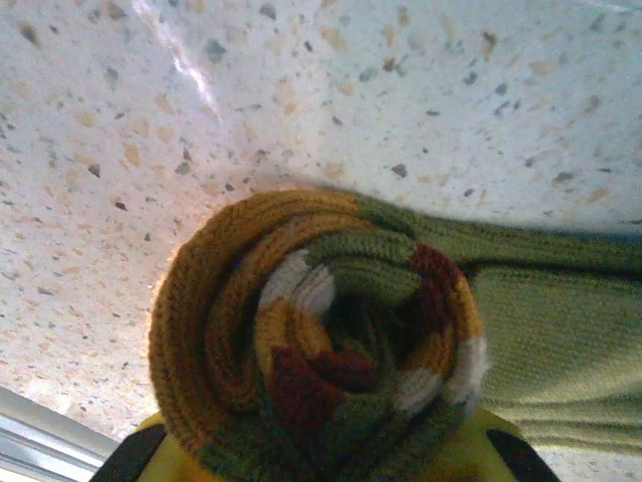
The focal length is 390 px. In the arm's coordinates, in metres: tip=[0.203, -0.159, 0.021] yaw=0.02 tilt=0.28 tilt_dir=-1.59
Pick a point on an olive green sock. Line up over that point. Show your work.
Olive green sock: pixel (321, 332)
Where the gripper would land: (327, 333)
Gap right in the image ≈ 0.000 m
Gap up in the image ≈ 0.029 m
Image right, in the arm's axes = (cos(yaw), sin(yaw)) = (cos(0.02), sin(0.02)) = (1.000, 0.020)
Image up, in the arm's axes = (-sin(yaw), cos(yaw)) = (-0.020, 1.000)
Move = gap right * image right + gap up * image up = 0.000 * (1.000, 0.020) + 0.029 * (-0.020, 1.000) = (-0.001, 0.029) m
Goal = tip + move = (0.203, -0.159) + (-0.001, 0.029) = (0.202, -0.130) m
Distance to move = sqrt((-0.001)^2 + 0.029^2) = 0.029 m
Lined up before the move (within 0.02 m)? 0.029 >= 0.02, so no
